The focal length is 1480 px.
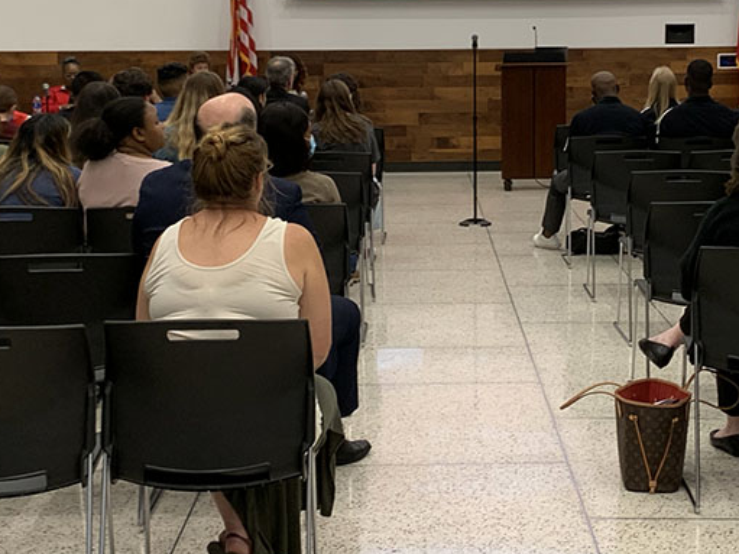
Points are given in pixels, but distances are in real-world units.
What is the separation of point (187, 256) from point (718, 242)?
73.6 inches

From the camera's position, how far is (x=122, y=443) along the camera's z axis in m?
3.59

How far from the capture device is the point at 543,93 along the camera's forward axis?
12473 millimetres

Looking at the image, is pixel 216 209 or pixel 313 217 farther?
pixel 313 217

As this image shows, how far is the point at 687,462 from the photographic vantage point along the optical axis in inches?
201

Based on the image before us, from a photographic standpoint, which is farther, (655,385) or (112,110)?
(112,110)

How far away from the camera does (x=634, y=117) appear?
9.34 meters

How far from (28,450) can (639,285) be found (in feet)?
10.7

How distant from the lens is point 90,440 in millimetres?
3575

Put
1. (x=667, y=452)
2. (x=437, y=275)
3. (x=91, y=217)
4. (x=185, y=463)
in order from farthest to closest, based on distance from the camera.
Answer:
1. (x=437, y=275)
2. (x=91, y=217)
3. (x=667, y=452)
4. (x=185, y=463)

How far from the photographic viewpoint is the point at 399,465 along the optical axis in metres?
5.14

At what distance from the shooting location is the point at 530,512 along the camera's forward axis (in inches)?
181

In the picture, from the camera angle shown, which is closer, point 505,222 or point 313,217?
point 313,217

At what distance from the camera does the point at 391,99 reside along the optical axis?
14458 millimetres

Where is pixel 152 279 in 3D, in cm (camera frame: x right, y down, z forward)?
(-55, 1, 383)

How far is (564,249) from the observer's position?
9.51 meters

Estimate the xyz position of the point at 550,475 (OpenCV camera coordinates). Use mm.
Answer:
(609, 666, 4971)

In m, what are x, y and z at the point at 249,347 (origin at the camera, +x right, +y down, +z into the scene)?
(-0.28, 0.17, 3.49)

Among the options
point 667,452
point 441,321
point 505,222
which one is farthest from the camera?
point 505,222

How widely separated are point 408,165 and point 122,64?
2926mm

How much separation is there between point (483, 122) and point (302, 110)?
9.43 metres

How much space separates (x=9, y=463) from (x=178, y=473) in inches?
15.4

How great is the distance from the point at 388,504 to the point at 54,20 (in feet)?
34.2
